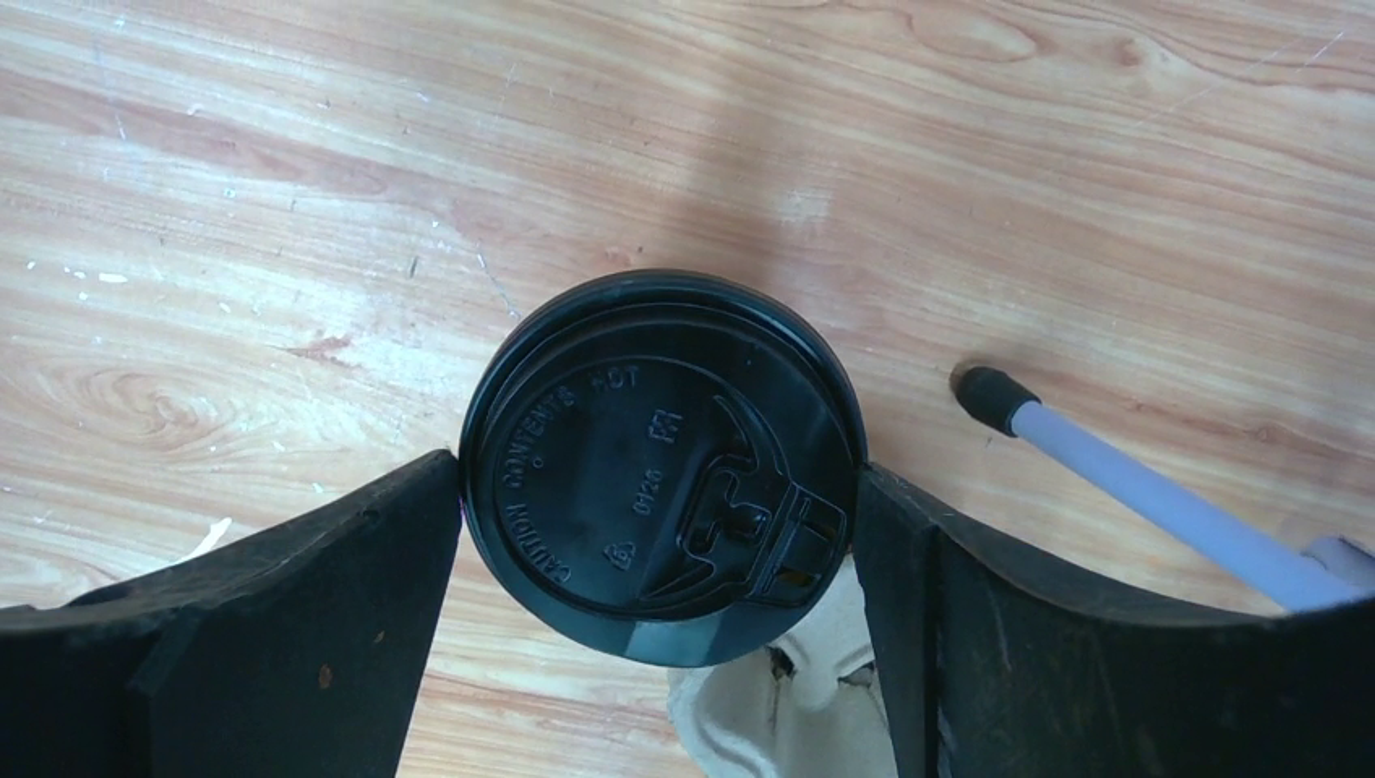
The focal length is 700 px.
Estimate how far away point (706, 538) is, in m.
0.141
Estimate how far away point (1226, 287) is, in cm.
25.6
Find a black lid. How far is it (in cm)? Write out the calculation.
Location: (660, 454)
Opposite edges: (614, 654), (708, 277)
Apparent span = √((708 − 614)² + (654 − 277)²) = 389 px
True span ≈ 8.2 cm
Distance from the camera = focal length × true span ÷ apparent span = 700 × 8.2 ÷ 389 = 14.8 cm
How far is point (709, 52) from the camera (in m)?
0.226
